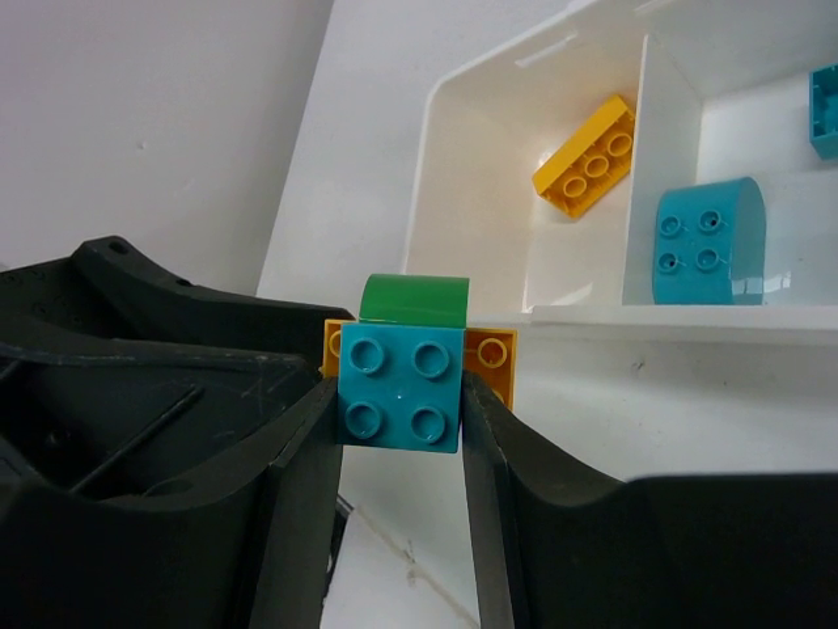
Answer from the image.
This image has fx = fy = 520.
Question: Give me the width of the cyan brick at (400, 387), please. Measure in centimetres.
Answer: about 3.0 centimetres

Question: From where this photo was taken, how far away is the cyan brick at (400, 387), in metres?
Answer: about 0.128 metres

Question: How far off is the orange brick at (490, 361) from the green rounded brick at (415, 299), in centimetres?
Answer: about 3.0 centimetres

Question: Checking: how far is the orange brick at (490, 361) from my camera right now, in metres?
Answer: about 0.157 metres

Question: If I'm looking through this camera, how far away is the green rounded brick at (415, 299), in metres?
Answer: about 0.152 metres

